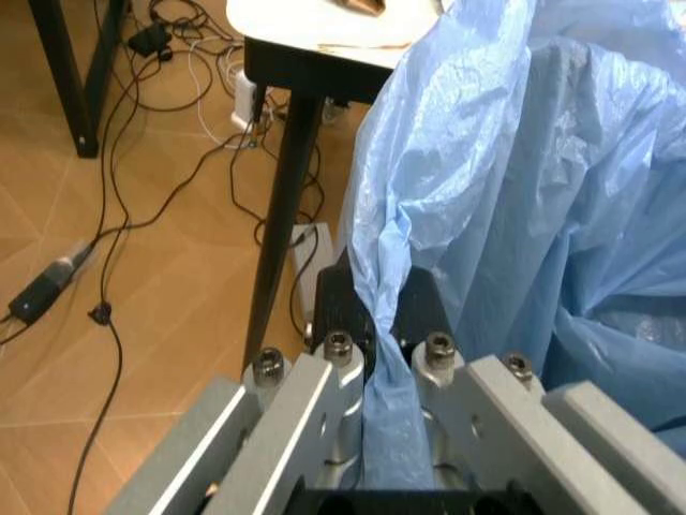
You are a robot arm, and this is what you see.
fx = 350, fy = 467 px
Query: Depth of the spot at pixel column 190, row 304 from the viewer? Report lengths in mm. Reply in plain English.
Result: Along the camera's viewing axis, the spot at pixel column 190, row 304 is 995mm out.
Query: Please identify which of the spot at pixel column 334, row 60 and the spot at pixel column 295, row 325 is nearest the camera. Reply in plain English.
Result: Checking the spot at pixel column 334, row 60 against the spot at pixel column 295, row 325, the one with less depth is the spot at pixel column 334, row 60.
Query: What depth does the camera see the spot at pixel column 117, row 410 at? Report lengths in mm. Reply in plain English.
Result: From where the picture was taken, the spot at pixel column 117, row 410 is about 828mm away.
